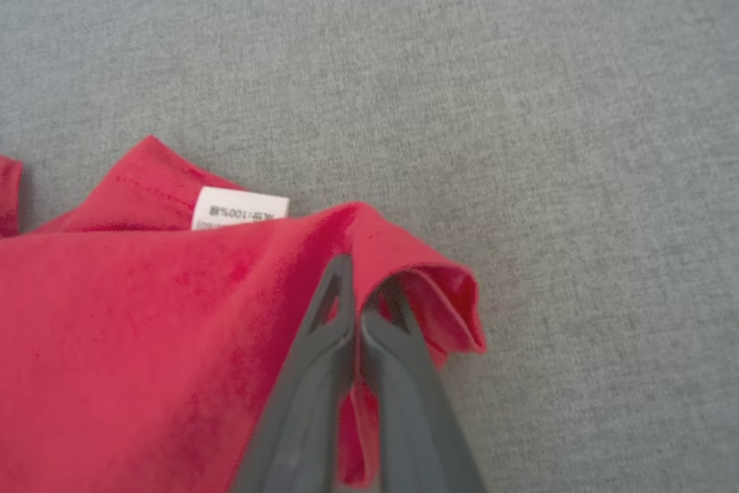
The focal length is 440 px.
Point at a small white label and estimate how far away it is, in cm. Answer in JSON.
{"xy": [238, 206], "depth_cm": 12.4}
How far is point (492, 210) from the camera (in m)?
0.128
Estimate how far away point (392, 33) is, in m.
0.149
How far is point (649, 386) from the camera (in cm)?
11.2
